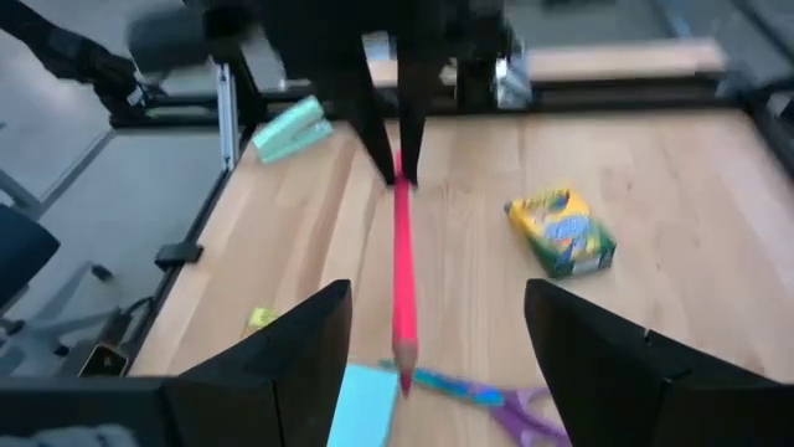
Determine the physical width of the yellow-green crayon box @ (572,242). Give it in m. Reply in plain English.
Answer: Measured across, the yellow-green crayon box @ (572,242) comes to 0.075 metres.
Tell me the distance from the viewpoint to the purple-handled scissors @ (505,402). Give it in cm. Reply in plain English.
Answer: Looking through the camera, the purple-handled scissors @ (505,402) is about 34.8 centimetres away.
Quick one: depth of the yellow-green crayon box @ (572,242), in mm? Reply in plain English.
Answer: The estimated depth of the yellow-green crayon box @ (572,242) from the camera is 413 millimetres.
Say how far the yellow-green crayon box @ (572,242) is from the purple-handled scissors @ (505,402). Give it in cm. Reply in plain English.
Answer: The segment joining the yellow-green crayon box @ (572,242) and the purple-handled scissors @ (505,402) has a length of 17.5 centimetres.
